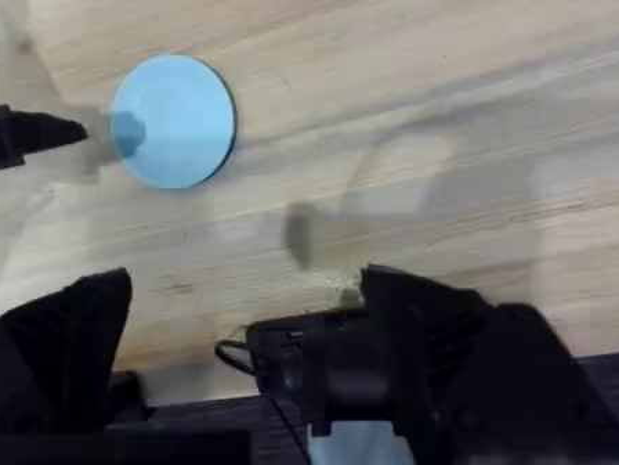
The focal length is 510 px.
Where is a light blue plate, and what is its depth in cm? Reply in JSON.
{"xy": [173, 118], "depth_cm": 44.3}
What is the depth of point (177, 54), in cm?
43.9
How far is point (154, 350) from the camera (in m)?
0.488
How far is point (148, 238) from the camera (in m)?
0.472
